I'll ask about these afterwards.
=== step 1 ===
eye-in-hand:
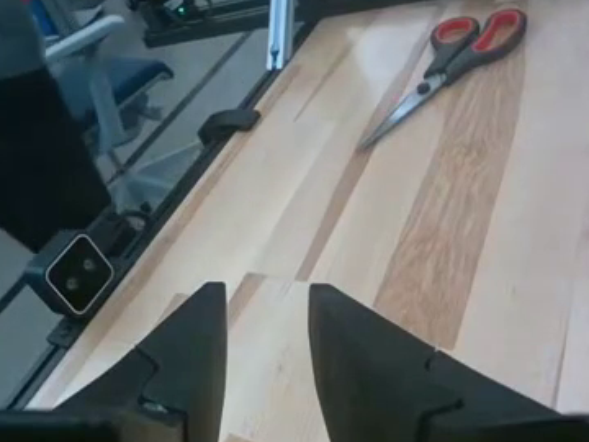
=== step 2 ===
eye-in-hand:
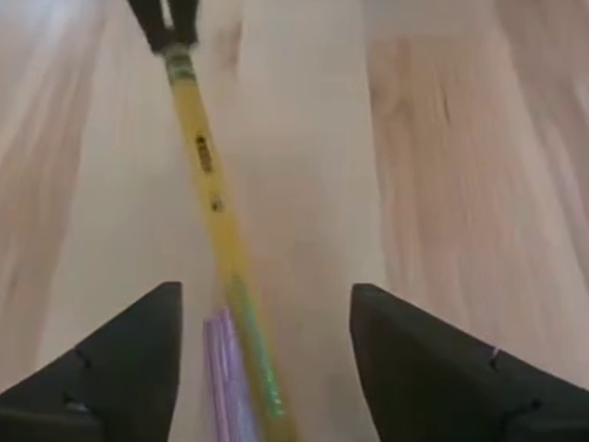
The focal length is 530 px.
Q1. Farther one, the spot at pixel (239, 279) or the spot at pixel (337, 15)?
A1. The spot at pixel (337, 15)

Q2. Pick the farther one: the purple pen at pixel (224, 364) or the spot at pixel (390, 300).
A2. The purple pen at pixel (224, 364)

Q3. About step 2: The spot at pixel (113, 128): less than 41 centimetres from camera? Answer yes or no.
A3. Yes

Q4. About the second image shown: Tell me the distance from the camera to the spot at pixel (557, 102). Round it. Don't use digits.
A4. Sixteen centimetres

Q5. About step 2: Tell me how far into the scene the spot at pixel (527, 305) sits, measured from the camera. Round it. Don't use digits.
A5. Thirteen centimetres

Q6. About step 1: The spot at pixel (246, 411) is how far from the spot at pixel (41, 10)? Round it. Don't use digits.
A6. Three hundred forty centimetres

